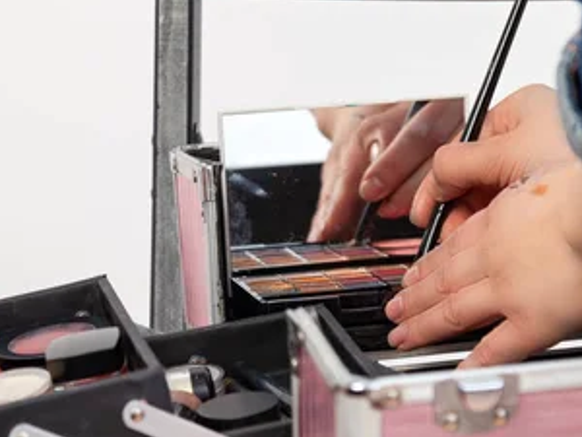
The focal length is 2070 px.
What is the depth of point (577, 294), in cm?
94.4
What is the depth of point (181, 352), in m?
1.006
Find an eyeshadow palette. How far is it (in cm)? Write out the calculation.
Pixel: (321, 278)
Endpoints: (233, 284), (406, 270)
Size in the image = sqrt((406 - 233)^2 + (284 - 270)^2) = 174 px
True size ≈ 9.7 cm
Depth = focal length * true size / size in the image = 2070 * 9.7 / 174 = 115.4 cm
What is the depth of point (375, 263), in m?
1.185
